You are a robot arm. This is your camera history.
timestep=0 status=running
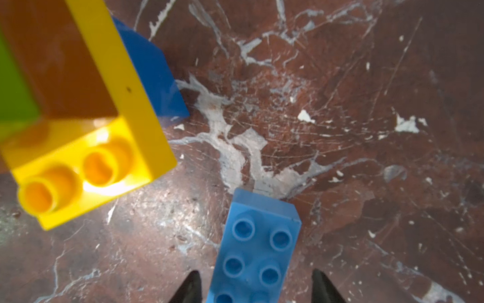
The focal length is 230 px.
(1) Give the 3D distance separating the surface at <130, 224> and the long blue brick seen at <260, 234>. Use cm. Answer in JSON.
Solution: {"result_cm": 7.1}
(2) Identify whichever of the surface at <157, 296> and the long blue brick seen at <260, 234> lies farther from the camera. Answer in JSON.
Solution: {"result": "surface at <157, 296>"}
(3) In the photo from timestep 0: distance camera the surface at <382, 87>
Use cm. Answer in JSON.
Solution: {"result_cm": 10.4}
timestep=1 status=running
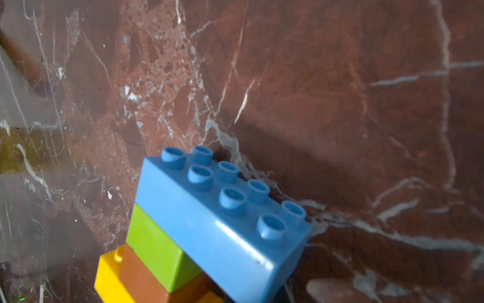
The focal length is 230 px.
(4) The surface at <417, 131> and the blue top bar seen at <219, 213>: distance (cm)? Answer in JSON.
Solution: {"result_cm": 6.6}
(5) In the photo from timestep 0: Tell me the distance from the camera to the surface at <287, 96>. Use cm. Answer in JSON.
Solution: {"result_cm": 10.8}
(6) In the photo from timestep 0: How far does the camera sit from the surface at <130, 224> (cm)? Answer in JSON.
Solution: {"result_cm": 12.2}
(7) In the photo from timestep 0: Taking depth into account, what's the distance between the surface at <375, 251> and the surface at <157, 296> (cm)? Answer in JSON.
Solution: {"result_cm": 12.0}
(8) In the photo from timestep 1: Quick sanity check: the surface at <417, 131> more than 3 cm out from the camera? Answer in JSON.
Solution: {"result": true}
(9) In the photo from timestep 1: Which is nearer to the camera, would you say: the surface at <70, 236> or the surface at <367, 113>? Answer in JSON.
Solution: {"result": "surface at <367, 113>"}
